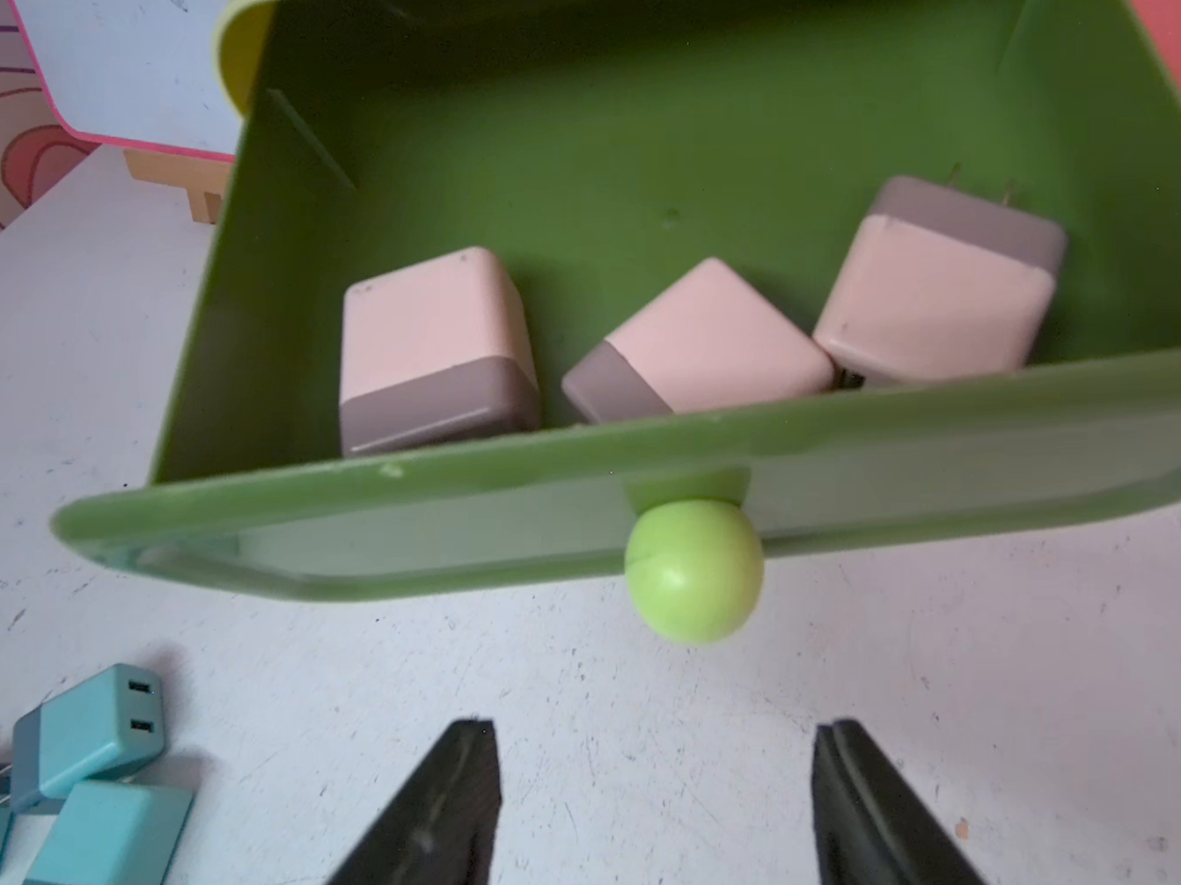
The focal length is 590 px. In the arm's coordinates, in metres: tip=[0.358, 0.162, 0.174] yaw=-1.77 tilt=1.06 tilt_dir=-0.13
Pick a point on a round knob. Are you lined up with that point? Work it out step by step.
Round knob: at (694, 569)
Where the gripper would land if lowered vertically: (720, 808)
Offset right in the picture ≈ 0.005 m (measured parallel to the ground, though from here the point appears left of the landing spot)
Offset up in the picture ≈ 0.021 m
Picture right, in the arm's axes = (cos(yaw), sin(yaw)) = (cos(-1.77), sin(-1.77)) = (-0.198, -0.980)
Picture up, in the arm's axes = (-sin(yaw), cos(yaw)) = (0.980, -0.198)
Move = offset right · picture right + offset up · picture up = 0.005 · (-0.198, -0.980) + 0.021 · (0.980, -0.198) = (0.020, -0.009) m
Goal = tip + move = (0.358, 0.162) + (0.020, -0.009) = (0.378, 0.153) m
Length of the move = √(0.020² + (-0.009)²) = 0.022 m
Lined up (within 0.02 m)? 0.022 ≥ 0.02, so no
